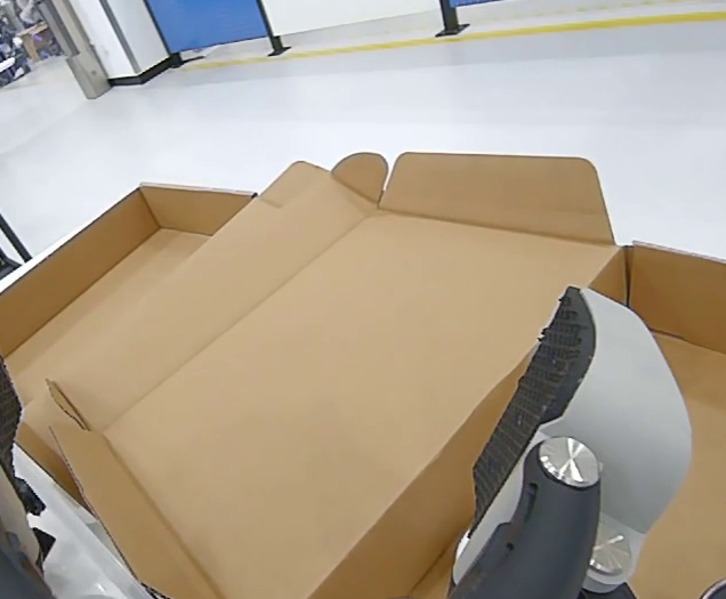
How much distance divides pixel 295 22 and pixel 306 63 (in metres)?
0.46

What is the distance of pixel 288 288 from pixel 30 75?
5.67 meters

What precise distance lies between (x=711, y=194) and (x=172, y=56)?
4149 millimetres

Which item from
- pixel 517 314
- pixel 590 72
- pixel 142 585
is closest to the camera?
pixel 142 585

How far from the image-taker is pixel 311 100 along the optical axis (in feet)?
9.00

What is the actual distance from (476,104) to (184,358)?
200.7cm

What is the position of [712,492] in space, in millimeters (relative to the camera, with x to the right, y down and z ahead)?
(176, 99, 305)

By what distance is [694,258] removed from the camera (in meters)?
0.34

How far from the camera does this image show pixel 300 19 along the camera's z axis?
11.206 ft

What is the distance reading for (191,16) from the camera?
12.748 feet

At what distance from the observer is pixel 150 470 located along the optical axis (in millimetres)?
332

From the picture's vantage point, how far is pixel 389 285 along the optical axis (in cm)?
40.7

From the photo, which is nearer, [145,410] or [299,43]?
[145,410]

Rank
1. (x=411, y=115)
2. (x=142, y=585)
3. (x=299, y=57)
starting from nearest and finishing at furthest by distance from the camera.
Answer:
(x=142, y=585)
(x=411, y=115)
(x=299, y=57)

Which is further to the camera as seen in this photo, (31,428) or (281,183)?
(281,183)

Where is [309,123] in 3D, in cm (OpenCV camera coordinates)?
(-27.7, -80.6, 253.5)

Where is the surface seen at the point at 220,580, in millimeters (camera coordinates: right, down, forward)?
(-71, 138, 263)

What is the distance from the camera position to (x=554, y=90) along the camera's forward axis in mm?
2071

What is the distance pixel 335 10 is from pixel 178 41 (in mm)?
1613

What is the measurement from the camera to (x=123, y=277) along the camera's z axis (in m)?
0.62

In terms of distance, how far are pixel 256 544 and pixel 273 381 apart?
0.11m

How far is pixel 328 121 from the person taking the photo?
2.49 meters

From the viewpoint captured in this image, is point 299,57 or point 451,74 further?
point 299,57
